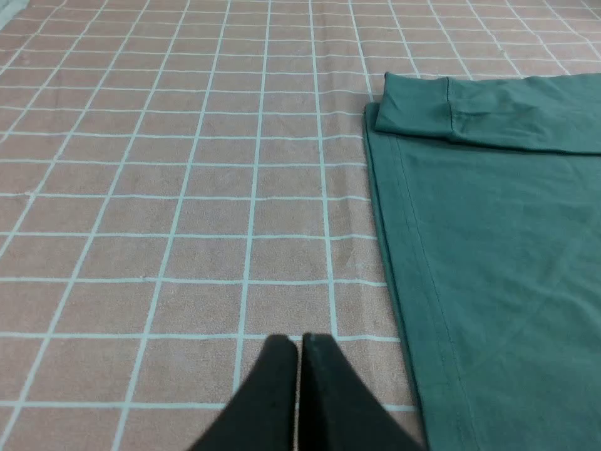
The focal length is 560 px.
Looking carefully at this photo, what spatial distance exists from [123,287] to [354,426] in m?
0.258

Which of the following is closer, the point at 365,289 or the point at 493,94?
the point at 365,289

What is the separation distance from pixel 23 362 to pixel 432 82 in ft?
1.248

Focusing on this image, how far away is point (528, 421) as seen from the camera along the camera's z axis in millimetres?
256

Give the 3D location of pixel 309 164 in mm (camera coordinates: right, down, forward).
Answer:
(7, -45, 416)

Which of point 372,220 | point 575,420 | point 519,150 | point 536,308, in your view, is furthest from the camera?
point 519,150

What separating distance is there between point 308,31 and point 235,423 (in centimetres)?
59.3

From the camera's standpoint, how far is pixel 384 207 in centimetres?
37.6

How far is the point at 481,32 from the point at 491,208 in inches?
13.07

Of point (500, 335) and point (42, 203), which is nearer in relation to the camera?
point (500, 335)

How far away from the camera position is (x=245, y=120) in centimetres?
46.5

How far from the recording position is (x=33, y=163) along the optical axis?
40.9cm

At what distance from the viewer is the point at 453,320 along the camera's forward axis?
30.1cm

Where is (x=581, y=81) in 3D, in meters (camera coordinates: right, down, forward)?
(0.257, -0.132, 0.528)

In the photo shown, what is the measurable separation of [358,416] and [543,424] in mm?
209

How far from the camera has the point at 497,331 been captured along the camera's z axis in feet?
0.971

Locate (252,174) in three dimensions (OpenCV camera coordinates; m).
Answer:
(-0.034, -0.037, 0.404)

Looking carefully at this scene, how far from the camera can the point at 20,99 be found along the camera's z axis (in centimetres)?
48.3

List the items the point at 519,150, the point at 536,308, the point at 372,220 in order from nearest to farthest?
the point at 536,308 → the point at 372,220 → the point at 519,150

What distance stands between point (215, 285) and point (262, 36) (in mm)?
377

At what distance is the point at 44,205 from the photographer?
0.370 metres

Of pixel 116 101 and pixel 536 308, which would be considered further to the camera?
pixel 116 101

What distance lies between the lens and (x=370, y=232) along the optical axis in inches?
14.05
